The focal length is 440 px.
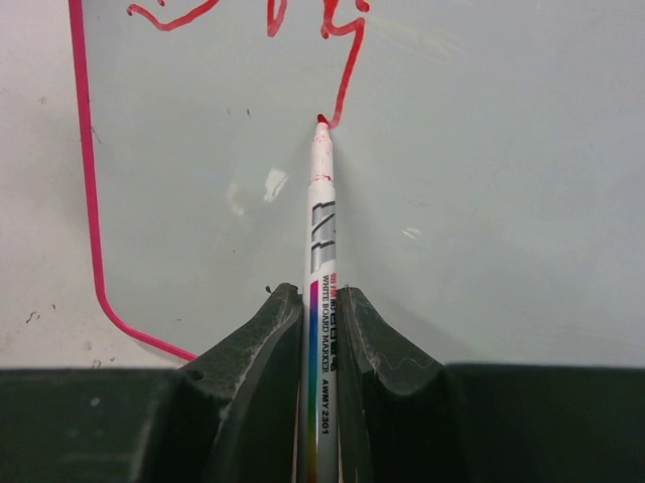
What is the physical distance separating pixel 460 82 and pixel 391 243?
0.07 meters

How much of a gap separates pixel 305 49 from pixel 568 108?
90mm

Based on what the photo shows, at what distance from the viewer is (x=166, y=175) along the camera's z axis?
199 millimetres

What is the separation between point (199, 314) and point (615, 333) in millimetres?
190

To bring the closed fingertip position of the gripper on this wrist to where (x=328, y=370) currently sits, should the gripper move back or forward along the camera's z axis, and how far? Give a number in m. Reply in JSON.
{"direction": "back", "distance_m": 0.035}

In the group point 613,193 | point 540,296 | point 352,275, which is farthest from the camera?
point 352,275

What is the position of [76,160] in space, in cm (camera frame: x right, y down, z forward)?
(-19.2, -6.3, 34.1)

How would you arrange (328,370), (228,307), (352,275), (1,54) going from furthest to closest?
(1,54) > (228,307) > (352,275) > (328,370)

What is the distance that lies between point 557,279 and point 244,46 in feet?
0.48

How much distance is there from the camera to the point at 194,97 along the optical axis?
178 mm

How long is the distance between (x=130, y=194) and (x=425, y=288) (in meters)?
0.14

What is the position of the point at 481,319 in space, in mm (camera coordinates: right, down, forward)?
(66, 33, 181)

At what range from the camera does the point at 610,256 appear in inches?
5.99

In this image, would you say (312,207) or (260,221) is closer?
(312,207)

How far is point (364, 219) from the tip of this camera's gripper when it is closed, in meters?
0.04

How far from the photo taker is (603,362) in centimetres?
17.1

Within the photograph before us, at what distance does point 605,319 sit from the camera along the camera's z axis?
0.536ft

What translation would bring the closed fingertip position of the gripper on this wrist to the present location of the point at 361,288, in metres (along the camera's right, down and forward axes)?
(0.019, 0.003, 0.045)

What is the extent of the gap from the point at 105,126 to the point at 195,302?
95 millimetres

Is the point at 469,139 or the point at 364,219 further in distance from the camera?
the point at 364,219

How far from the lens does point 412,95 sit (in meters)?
0.15

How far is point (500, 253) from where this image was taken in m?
0.17

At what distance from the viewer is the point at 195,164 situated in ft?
0.63

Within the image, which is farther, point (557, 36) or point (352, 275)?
point (352, 275)

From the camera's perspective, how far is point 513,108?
142mm

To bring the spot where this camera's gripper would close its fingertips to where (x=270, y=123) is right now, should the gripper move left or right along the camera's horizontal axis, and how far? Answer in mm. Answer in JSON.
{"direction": "left", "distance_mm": 19}

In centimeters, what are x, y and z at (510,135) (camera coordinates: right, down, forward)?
(6.3, -3.6, 14.6)
